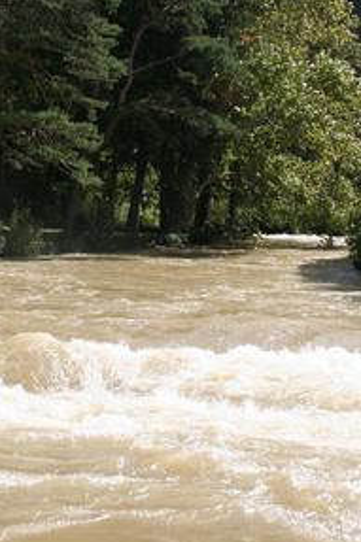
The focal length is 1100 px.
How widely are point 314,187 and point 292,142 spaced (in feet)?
5.95

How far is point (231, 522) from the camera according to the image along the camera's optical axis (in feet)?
19.1

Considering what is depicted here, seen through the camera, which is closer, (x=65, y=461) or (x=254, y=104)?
(x=65, y=461)

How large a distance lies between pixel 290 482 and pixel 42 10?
24999 millimetres

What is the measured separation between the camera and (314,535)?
563 centimetres

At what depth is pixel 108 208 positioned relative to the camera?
35.0 m

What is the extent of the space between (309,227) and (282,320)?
30.7 metres

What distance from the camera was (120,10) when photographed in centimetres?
3536

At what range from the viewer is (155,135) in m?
35.2

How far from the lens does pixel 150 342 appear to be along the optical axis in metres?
12.9

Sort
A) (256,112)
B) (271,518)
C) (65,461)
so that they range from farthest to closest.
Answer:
(256,112)
(65,461)
(271,518)

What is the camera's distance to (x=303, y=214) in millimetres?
39371

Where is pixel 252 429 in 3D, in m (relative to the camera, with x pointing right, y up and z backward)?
(0.52, -1.14, -8.10)

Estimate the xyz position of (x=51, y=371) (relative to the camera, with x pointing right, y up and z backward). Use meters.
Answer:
(-1.17, -0.91, -10.09)

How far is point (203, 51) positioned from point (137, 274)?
40.6ft

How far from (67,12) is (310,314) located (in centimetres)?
1678

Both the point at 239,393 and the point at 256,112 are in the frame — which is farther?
the point at 256,112

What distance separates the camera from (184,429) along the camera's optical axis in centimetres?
804

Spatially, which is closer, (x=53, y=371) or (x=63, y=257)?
(x=53, y=371)

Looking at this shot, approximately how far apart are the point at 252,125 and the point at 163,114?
141 inches

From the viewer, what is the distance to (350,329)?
47.7ft

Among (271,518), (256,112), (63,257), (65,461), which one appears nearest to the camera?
(271,518)

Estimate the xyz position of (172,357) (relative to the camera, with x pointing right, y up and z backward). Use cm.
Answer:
(-8, -85, -1090)
